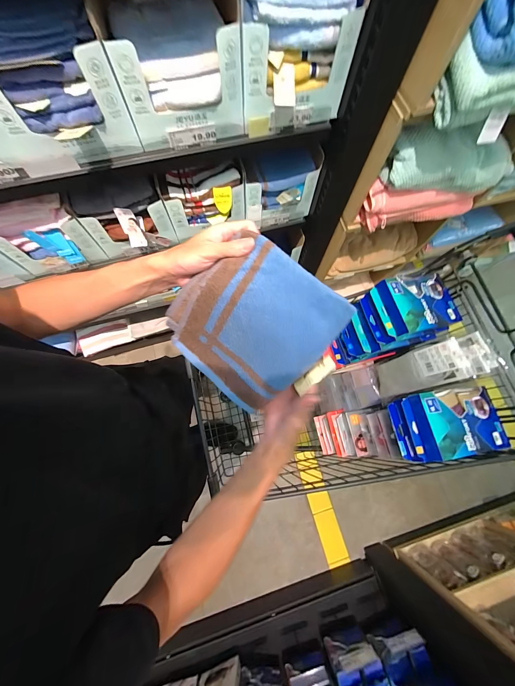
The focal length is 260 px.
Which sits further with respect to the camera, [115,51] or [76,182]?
[76,182]

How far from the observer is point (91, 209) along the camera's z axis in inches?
23.84

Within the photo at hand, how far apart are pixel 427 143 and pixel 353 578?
1.462 metres

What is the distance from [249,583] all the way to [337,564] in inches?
15.16

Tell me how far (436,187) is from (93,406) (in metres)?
0.908

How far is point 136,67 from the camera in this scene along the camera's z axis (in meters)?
0.399

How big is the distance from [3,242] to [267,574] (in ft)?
4.804

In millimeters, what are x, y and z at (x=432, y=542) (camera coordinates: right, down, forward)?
(723, 825, 1087)

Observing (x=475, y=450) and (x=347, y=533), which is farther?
(x=347, y=533)

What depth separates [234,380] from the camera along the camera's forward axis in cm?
34.5

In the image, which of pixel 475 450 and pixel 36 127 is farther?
pixel 475 450

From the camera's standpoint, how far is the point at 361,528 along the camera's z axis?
127.9 cm

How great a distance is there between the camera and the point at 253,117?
51.1 centimetres

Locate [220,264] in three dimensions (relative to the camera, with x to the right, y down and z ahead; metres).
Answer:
(-0.044, -0.095, 0.316)

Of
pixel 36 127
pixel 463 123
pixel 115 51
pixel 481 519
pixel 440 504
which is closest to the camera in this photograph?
pixel 115 51

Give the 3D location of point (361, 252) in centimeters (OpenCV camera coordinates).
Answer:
(41.7, -36.3, 105.7)

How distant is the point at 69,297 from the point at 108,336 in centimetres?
91.8

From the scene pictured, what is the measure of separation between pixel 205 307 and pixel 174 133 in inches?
16.11

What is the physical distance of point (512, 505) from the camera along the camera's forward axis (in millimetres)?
1151

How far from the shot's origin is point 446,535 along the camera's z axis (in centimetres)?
110.1

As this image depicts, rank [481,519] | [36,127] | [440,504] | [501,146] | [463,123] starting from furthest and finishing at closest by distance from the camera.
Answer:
[440,504]
[481,519]
[501,146]
[463,123]
[36,127]

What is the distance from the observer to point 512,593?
804mm

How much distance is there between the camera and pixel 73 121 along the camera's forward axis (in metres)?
0.436
